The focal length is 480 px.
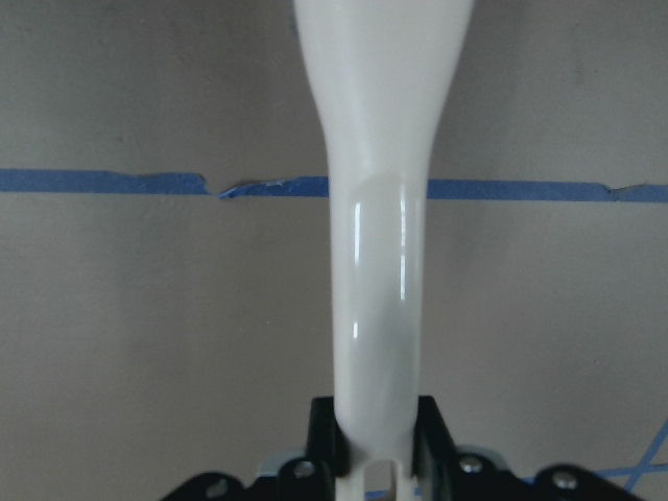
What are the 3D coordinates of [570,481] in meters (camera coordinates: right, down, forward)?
(0.050, 0.049, 0.103)

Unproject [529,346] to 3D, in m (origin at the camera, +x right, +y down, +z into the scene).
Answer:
(0.115, 0.056, 0.287)

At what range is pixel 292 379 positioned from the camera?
0.276 meters

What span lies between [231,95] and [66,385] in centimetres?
17.9

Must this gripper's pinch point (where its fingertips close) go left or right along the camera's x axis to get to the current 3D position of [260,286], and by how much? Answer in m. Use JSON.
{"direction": "left", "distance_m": 0.049}

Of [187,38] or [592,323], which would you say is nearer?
[187,38]

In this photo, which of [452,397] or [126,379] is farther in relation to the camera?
[452,397]

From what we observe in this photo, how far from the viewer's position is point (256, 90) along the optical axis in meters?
0.190

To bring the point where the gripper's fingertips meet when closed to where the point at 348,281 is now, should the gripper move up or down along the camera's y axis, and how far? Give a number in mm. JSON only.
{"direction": "up", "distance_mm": 51}

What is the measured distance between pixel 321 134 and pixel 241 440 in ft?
0.648

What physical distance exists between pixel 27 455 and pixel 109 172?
191 millimetres

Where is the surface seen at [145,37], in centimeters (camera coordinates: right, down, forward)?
(-6.9, -7.8, 17.5)

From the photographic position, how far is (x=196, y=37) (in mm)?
177

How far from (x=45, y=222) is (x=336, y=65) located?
16.4 cm

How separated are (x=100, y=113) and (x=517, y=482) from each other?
186mm

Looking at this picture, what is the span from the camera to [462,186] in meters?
0.224

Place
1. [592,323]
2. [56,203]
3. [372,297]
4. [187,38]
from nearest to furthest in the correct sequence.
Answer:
1. [372,297]
2. [187,38]
3. [56,203]
4. [592,323]

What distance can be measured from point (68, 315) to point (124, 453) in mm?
106

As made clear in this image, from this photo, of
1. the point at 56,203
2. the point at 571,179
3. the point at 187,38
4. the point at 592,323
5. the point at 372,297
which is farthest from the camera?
the point at 592,323

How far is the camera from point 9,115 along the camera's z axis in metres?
0.182

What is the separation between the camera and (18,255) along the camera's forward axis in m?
0.212

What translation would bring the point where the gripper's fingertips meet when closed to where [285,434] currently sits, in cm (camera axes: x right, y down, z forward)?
(-4.3, 5.5, 13.9)

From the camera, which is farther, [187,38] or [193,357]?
[193,357]

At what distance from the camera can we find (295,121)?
19.8 centimetres

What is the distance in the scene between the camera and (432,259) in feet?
0.798

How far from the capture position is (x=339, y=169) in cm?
11.1

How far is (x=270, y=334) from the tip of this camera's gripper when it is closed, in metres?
0.107
